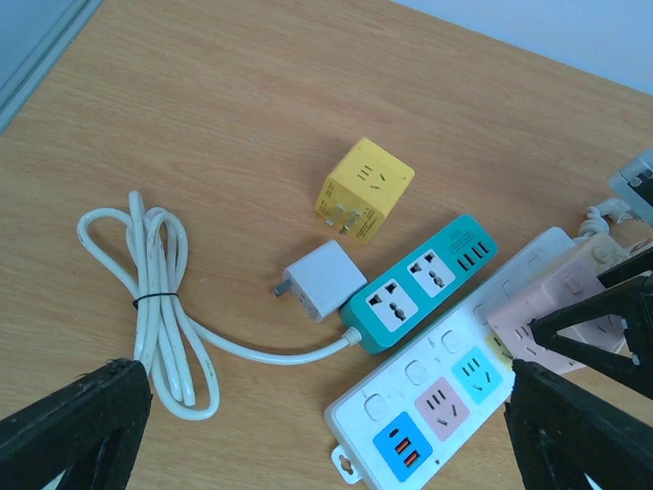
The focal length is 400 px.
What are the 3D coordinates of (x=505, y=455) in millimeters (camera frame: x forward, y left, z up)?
(320, -148, -173)

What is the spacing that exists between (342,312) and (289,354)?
0.055m

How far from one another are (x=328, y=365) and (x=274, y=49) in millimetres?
358

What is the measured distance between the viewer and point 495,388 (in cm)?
31.1

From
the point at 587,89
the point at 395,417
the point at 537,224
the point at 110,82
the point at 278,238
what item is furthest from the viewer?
the point at 587,89

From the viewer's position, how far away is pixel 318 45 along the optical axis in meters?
0.482

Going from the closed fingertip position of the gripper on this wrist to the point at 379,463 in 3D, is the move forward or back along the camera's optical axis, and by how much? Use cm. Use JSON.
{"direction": "forward", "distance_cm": 17.4}

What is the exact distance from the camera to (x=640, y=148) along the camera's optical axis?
1.764 ft

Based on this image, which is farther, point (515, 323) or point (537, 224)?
point (537, 224)

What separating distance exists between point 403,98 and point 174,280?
1.102 ft

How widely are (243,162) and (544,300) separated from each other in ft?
0.919

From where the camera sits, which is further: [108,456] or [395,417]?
[395,417]

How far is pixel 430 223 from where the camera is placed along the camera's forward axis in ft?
1.323

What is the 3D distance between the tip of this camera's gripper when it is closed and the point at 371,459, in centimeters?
21.0

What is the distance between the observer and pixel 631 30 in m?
0.537

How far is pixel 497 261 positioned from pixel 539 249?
0.131 ft

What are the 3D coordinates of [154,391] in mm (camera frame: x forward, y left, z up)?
(280, 119, -106)

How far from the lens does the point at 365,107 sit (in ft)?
1.489

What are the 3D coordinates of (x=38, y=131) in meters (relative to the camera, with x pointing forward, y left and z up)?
(0.350, 0.253, 0.098)

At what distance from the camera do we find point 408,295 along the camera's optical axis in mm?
328

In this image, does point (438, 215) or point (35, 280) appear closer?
point (35, 280)

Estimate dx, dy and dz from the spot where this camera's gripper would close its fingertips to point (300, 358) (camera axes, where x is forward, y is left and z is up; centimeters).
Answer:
(20.9, 1.8, -5.5)

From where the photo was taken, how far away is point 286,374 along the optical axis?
309 mm

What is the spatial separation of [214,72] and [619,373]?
433mm

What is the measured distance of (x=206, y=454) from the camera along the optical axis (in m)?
0.274

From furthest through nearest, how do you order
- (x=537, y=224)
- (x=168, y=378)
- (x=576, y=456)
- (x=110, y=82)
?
(x=537, y=224) > (x=110, y=82) > (x=168, y=378) > (x=576, y=456)

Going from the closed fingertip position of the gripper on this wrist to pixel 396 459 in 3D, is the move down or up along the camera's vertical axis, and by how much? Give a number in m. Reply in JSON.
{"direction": "down", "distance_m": 0.116}
